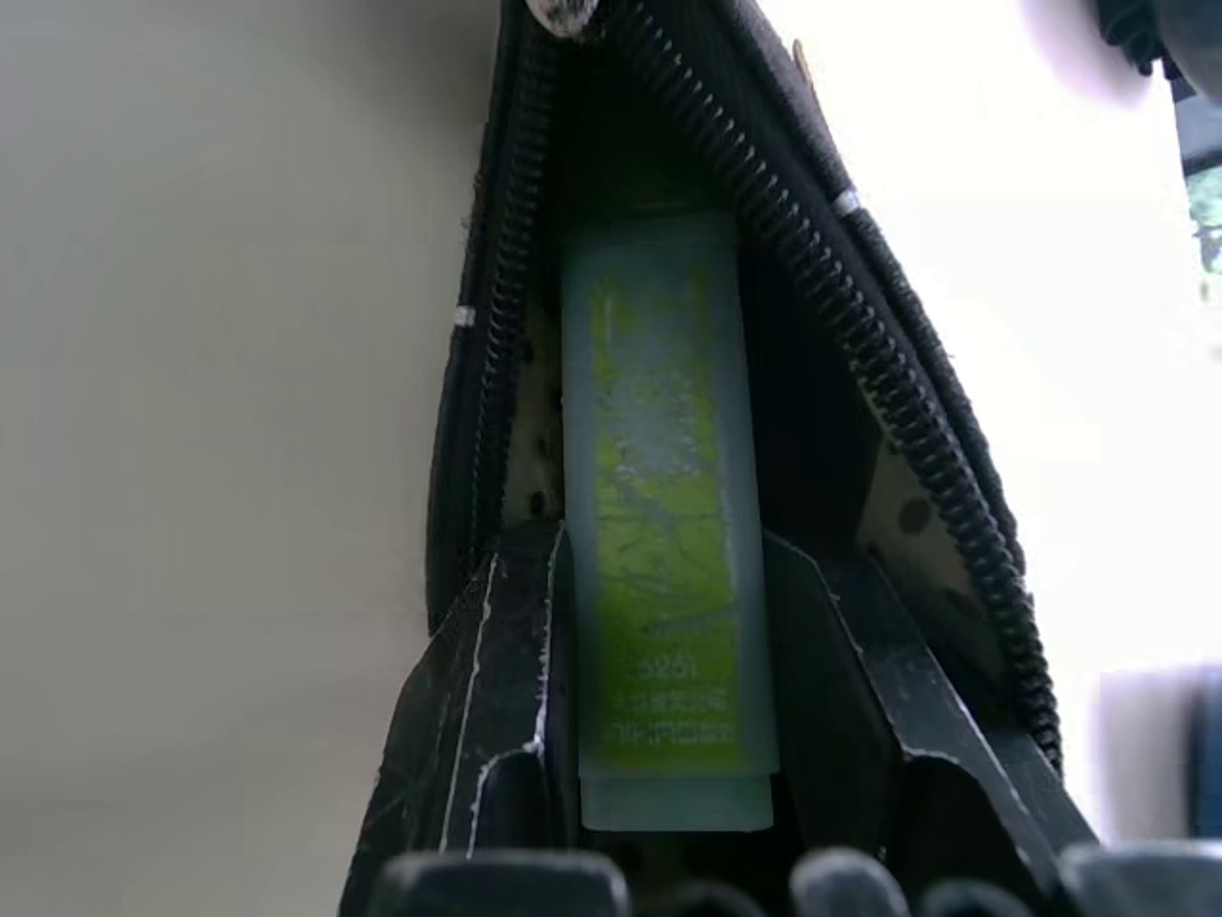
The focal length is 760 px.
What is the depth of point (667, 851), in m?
0.085
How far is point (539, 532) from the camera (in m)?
0.085
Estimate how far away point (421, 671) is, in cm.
6.5
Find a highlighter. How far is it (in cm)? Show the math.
Location: (659, 440)
Edges: (650, 202), (682, 830)
Size in the image = sqrt((682 - 650)^2 + (830 - 202)^2) = 629 px
Physical size: about 7.1 cm
Depth = focal length * physical size / size in the image = 760 * 7.1 / 629 = 8.6 cm
